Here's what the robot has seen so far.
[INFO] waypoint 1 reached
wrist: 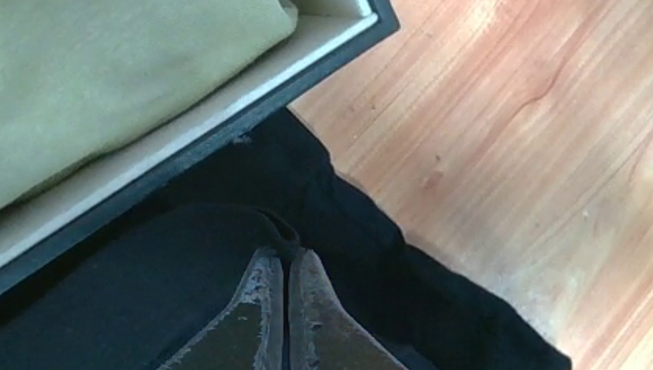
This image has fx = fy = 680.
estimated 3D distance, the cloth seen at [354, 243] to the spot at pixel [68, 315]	10 centimeters.
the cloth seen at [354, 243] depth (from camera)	24 centimeters.
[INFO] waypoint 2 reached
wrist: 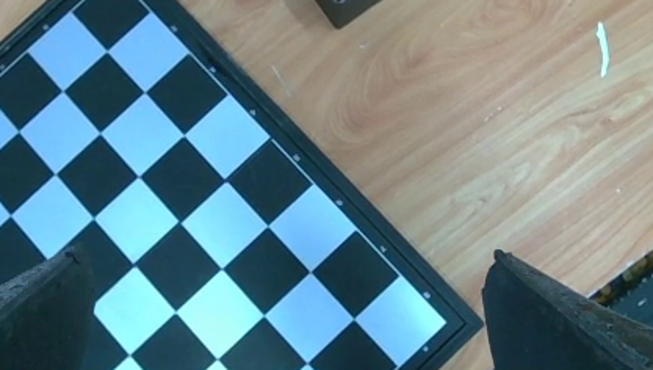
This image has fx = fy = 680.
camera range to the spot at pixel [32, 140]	39 centimeters.
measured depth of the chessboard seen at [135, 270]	38 centimeters.
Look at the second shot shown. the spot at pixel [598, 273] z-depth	40 centimeters.
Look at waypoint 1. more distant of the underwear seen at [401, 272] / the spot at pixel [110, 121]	The underwear seen at [401, 272].
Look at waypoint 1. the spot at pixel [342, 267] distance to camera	24 centimeters.
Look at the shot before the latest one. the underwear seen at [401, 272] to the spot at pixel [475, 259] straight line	4 centimeters.
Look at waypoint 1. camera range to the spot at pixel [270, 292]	12 centimeters.
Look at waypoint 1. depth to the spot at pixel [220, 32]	16 centimeters.
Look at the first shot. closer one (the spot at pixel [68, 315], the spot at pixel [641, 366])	The spot at pixel [68, 315].
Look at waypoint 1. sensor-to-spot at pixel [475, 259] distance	28 centimeters.
